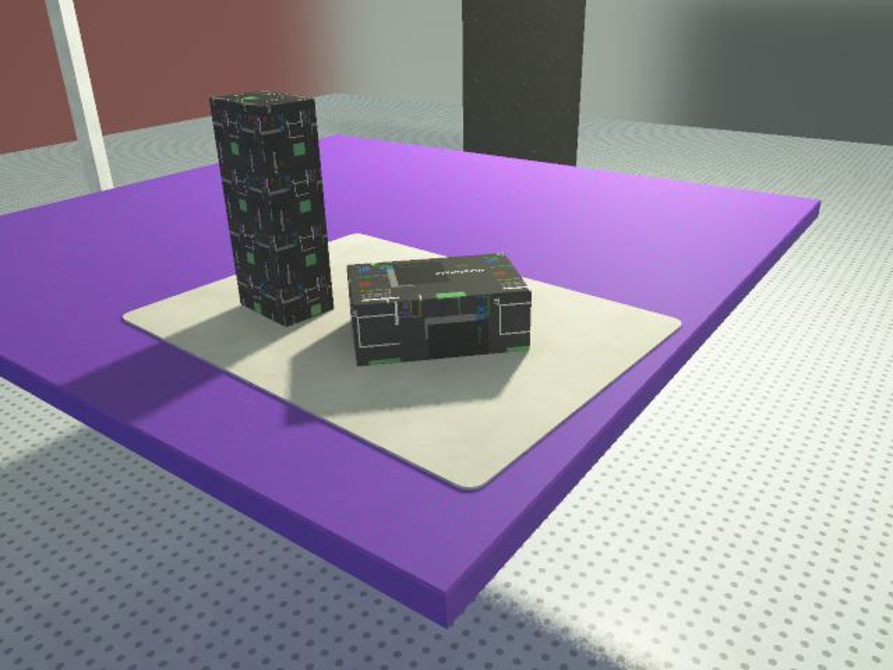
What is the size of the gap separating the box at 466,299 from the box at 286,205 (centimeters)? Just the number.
3.2
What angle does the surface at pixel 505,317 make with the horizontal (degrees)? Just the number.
90
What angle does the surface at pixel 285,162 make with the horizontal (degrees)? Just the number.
90
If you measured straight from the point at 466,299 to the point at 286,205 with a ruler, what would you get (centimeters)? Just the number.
19.0
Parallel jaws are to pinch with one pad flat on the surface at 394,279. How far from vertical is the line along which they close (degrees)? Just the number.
0
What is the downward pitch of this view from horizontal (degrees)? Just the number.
26
